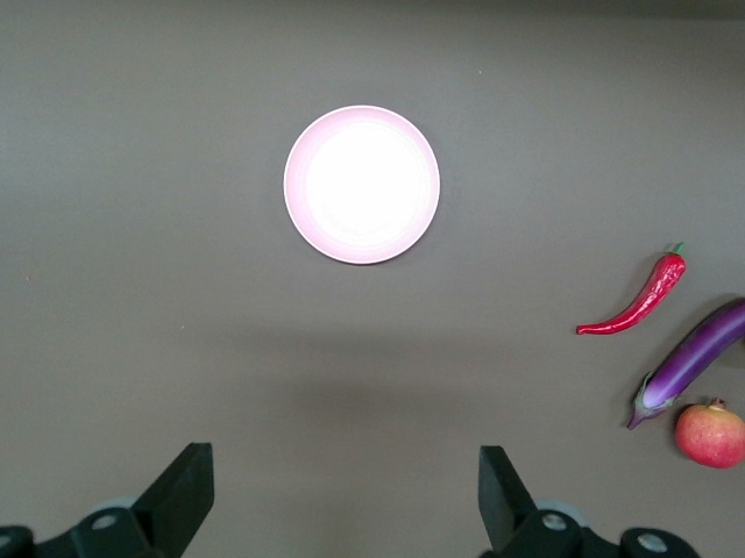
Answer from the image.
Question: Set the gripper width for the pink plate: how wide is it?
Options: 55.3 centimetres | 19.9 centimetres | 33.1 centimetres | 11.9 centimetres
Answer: 19.9 centimetres

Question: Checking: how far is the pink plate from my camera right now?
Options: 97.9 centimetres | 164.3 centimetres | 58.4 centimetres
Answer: 58.4 centimetres

